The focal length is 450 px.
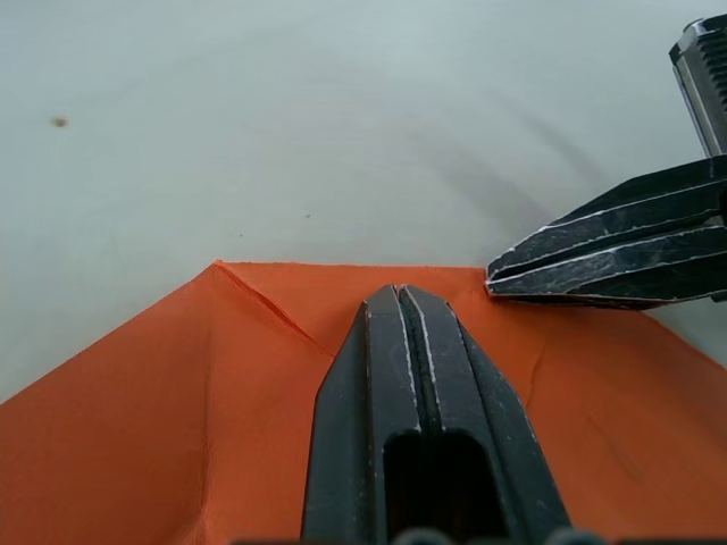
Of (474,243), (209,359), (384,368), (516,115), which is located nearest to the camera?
(384,368)

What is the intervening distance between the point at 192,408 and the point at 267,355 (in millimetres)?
17

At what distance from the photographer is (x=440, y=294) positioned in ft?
0.376

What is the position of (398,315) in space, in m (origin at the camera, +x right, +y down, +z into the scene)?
(0.006, 0.007, 0.076)

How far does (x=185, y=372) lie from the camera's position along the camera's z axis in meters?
0.089

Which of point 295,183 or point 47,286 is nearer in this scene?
point 47,286

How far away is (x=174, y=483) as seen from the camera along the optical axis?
3.10 inches

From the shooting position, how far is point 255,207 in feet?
0.412

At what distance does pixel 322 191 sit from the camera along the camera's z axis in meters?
0.136

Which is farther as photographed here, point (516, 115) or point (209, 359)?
point (516, 115)

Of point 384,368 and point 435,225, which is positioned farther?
point 435,225

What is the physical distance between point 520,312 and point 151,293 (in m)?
0.089

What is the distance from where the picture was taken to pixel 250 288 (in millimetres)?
106

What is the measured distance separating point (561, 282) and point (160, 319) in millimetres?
92

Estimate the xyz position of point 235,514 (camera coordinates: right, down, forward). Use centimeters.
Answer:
(-2.3, 4.3, 7.9)

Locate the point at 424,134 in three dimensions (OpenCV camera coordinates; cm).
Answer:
(2.2, -5.1, 16.8)

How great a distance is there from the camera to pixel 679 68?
0.127 m

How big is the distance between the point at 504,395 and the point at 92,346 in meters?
0.080

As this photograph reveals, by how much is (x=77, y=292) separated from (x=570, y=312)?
12.2 centimetres

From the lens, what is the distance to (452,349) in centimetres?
6.9

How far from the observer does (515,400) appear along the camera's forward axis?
0.064 metres

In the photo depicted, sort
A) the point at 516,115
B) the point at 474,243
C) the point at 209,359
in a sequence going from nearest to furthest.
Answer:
the point at 209,359 → the point at 474,243 → the point at 516,115
